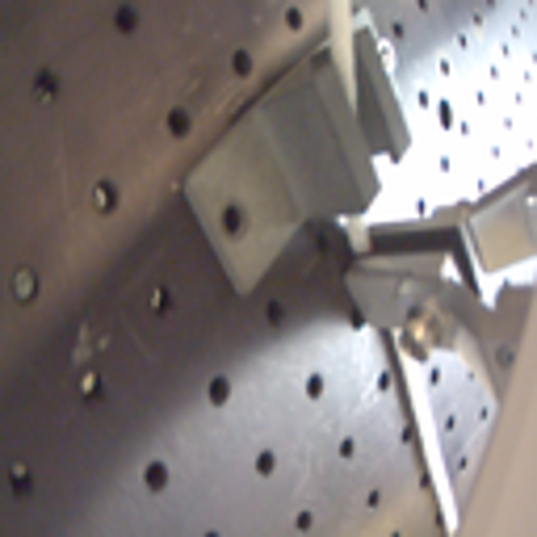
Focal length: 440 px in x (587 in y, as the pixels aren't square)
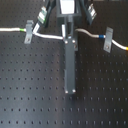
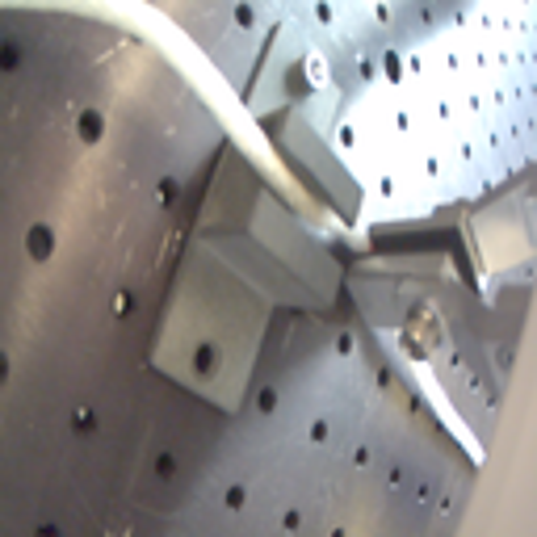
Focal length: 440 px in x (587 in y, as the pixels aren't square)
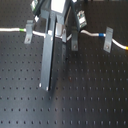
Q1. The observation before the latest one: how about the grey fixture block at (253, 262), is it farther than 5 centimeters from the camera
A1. yes

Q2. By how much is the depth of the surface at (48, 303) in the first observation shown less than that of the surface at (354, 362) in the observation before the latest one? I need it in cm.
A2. 6 centimeters

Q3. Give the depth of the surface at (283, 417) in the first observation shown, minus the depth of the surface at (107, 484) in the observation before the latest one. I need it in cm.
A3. 3 centimeters

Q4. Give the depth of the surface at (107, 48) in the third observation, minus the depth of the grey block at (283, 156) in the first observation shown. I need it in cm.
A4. -2 centimeters

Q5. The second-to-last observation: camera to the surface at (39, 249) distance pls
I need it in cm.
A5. 10 centimeters

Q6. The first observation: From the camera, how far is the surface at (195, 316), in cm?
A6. 12 centimeters

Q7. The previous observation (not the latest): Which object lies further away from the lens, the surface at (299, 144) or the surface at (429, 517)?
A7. the surface at (429, 517)

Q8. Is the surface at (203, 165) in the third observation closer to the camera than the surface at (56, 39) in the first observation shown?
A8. no

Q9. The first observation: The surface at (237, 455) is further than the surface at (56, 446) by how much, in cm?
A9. 3 centimeters

